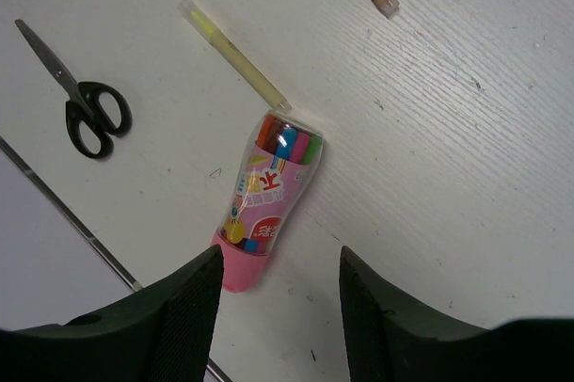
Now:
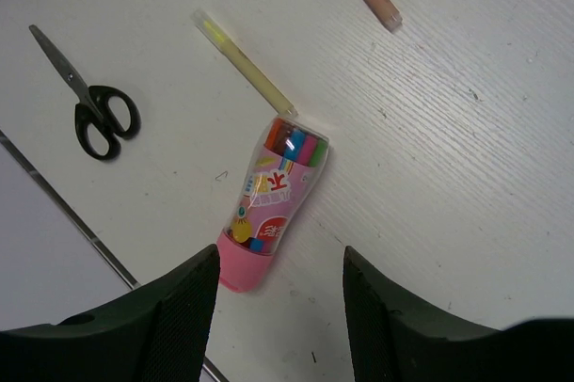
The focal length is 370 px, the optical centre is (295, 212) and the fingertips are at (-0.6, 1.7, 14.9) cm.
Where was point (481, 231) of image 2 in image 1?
[483, 228]
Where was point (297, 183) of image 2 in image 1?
[290, 182]
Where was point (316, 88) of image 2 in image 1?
[310, 80]
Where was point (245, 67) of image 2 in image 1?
[235, 59]
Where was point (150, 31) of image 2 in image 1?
[137, 23]
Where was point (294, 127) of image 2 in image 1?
[286, 123]
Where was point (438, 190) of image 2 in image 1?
[439, 185]
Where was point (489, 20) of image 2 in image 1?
[493, 1]
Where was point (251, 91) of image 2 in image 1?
[243, 84]
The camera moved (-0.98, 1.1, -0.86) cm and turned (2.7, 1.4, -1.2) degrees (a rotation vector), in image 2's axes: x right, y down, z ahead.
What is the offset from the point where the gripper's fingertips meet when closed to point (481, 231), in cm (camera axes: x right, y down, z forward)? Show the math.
Match in image 1: (483, 228)
Lens distortion: small
With the camera's turn undone = (483, 228) rotated by (-2.7, -1.4, 1.2) degrees = (472, 249)
Parallax in y = 249 - 231 = 18 px
Pixels from centre = 249 - 212 = 37 px
Depth = (focal length * move down - pixels from centre * move ahead) / parallax = (370 * 1.1 - 37 * (-0.86)) / 18 = (407 - (-31.82)) / 18 = 438.82 / 18 = 24.4 cm
Right of the camera = (x - centre x) * depth / focal length = (481 - 295) * 24.4 / 370 = 12.3 cm
Down from the camera = (y - centre y) * depth / focal length = (231 - 212) * 24.4 / 370 = 1.3 cm
From the fingertips = (right, down, depth) - fingertips = (12.3, 1.3, 24.4) - (-0.6, 1.7, 14.9) = (12.9, -0.4, 9.5) cm
Between the fingers? no
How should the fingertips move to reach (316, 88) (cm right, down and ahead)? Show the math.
Match in image 1: (310, 80)
Lens distortion: small
With the camera's turn undone = (310, 80) rotated by (-2.7, -1.4, 1.2) degrees = (303, 100)
Parallax in x = 303 - 316 = -13 px
Pixels from centre = 303 - 295 = 8 px
Depth = (focal length * move right - pixels from centre * move ahead) / parallax = (370 * (-0.98) - 8 * (-0.86)) / (-13) = (-362.6 - (-6.88)) / (-13) = -355.72 / (-13) = 27.4 cm
Right of the camera = (x - centre x) * depth / focal length = (316 - 295) * 27.4 / 370 = 1.6 cm
Down from the camera = (y - centre y) * depth / focal length = (88 - 212) * 27.4 / 370 = -9.2 cm
From the fingertips = (right, down, depth) - fingertips = (1.6, -9.2, 27.4) - (-0.6, 1.7, 14.9) = (2.2, -10.9, 12.5) cm
Between the fingers? no
